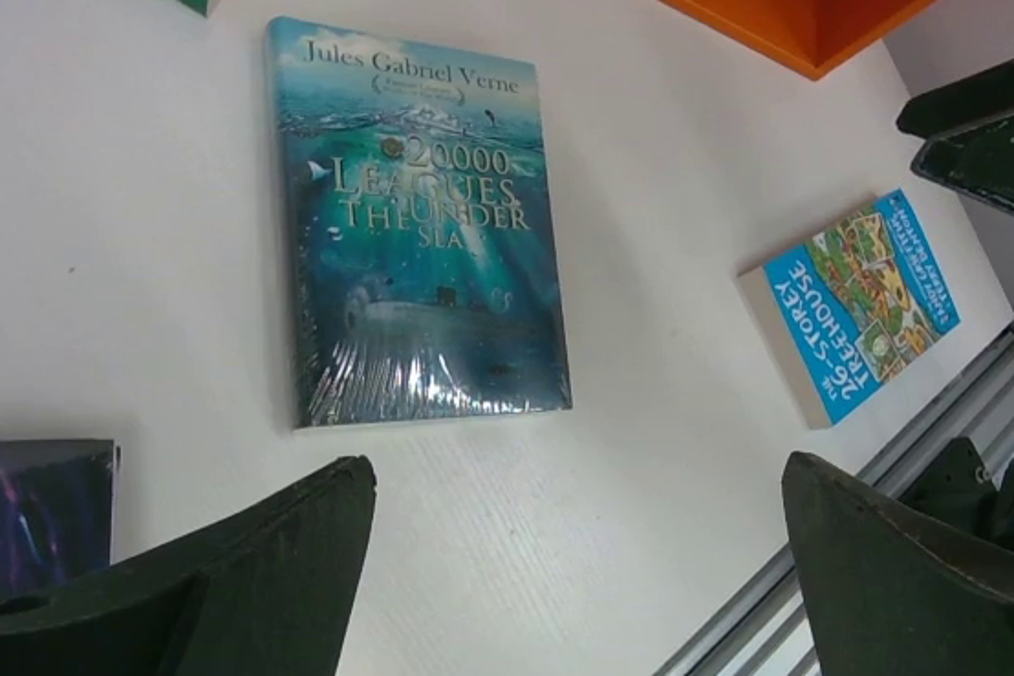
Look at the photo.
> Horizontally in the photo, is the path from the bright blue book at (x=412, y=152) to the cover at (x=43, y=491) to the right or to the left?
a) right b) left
b) left
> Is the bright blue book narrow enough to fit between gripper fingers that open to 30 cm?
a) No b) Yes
b) Yes
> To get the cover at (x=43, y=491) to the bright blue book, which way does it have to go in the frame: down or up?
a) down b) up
b) up
